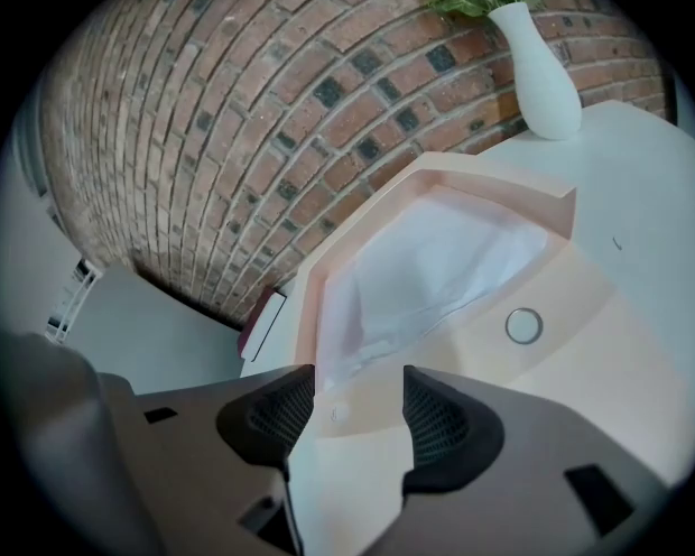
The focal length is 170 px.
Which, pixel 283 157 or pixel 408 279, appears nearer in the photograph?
pixel 408 279

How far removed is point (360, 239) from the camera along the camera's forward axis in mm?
316

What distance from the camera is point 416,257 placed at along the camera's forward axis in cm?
21.9

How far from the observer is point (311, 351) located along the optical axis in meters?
0.241

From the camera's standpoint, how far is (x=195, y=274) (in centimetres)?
61.5

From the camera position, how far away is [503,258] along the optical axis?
0.437 ft

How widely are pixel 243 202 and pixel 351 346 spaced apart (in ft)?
1.378

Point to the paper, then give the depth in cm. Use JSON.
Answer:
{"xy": [431, 276], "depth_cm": 18.8}

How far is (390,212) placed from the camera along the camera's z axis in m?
0.291

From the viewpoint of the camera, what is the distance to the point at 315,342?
0.258 metres

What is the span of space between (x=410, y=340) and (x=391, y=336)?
24 mm

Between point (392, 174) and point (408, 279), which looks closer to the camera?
point (408, 279)

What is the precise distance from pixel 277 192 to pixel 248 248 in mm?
226

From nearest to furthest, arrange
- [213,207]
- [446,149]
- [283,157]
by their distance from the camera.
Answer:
[446,149]
[283,157]
[213,207]

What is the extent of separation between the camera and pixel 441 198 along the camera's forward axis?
23.8 centimetres

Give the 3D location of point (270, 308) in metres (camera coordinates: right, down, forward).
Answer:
(-0.231, 0.091, 0.485)

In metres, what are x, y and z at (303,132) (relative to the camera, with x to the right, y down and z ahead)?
(-0.085, -0.275, 0.264)

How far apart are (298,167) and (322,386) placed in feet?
1.307

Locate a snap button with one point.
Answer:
(522, 325)
